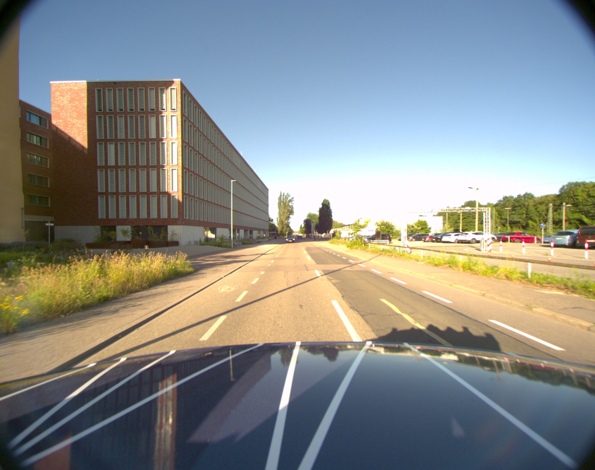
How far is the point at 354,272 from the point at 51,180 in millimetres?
48453

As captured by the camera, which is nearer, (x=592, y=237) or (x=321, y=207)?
(x=592, y=237)

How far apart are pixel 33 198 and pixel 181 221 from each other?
33.8m

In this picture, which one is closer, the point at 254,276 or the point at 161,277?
the point at 161,277

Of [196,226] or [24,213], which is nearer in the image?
[24,213]

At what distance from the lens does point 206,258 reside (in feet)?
52.2

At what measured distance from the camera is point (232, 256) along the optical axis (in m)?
17.4

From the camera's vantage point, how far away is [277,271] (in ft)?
34.0

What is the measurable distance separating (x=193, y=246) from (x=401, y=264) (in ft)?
79.4

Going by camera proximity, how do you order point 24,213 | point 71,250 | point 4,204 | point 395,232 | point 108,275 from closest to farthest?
point 108,275 → point 71,250 → point 4,204 → point 24,213 → point 395,232

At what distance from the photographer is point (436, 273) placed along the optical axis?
913cm

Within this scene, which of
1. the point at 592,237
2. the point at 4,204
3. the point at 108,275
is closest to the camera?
the point at 108,275

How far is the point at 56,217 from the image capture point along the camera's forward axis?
27042 mm

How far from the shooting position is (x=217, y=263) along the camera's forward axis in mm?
13067

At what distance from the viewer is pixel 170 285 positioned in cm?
745

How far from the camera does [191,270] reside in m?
10.1

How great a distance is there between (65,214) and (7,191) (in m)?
11.2

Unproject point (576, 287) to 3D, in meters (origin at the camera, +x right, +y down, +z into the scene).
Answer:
(7.05, 1.26, 5.29)

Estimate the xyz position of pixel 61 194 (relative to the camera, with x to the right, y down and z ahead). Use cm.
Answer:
(-3057, -552, 2696)

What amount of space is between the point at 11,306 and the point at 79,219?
32964 mm

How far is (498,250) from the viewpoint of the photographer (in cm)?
1769

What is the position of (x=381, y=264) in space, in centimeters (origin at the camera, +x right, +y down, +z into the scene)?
(496, 164, 1248)

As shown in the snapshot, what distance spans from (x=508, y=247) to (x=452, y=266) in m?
16.0
